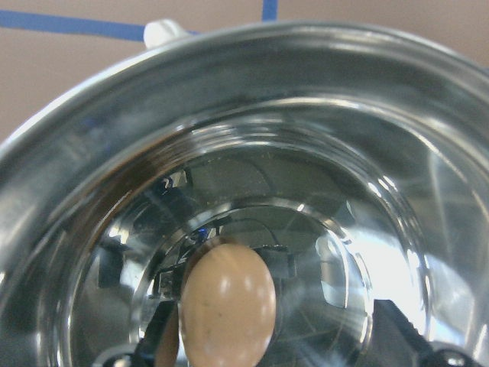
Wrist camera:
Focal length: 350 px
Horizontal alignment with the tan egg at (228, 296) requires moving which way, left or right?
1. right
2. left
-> 2. left
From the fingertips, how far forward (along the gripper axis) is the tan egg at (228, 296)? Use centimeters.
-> 1.8 centimeters
